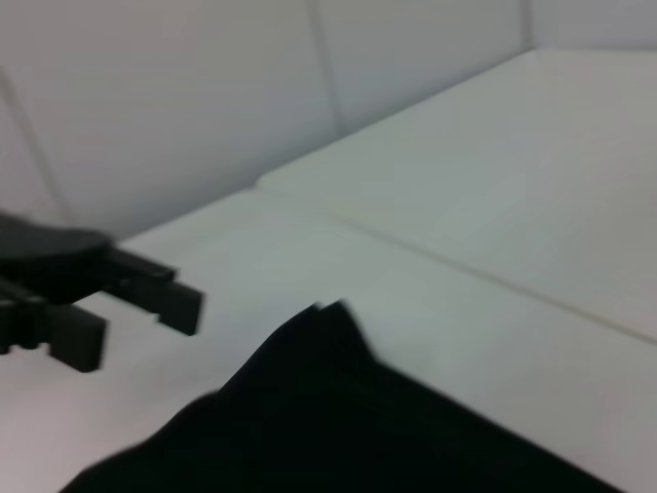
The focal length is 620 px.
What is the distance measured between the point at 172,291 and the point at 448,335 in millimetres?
204

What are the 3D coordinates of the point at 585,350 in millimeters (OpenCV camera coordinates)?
(164, 67, 410)

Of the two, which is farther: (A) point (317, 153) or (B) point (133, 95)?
(A) point (317, 153)

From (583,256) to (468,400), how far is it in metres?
0.184

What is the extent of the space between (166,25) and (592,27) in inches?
24.88

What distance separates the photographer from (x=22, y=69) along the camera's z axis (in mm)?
679

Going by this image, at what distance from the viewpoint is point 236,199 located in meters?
0.794

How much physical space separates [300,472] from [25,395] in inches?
10.61

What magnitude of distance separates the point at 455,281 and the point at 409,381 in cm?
12.6

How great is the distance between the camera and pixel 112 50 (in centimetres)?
72.4

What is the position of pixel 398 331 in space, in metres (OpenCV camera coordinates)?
(0.049, 0.063, 0.472)

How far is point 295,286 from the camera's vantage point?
0.568 m

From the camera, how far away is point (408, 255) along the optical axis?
22.41 inches

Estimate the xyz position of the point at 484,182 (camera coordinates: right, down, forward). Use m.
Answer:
(0.160, -0.071, 0.667)

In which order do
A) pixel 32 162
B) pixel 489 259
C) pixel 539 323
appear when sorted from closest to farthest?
pixel 539 323, pixel 489 259, pixel 32 162

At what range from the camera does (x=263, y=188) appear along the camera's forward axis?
80.6cm

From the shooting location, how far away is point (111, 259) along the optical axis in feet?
1.174

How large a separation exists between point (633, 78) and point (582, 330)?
0.545m

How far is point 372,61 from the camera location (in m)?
0.929

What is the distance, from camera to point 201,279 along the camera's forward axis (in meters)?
0.620

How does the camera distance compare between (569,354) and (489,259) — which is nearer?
(569,354)

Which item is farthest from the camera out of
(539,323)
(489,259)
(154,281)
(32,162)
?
(32,162)

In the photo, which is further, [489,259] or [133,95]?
[133,95]
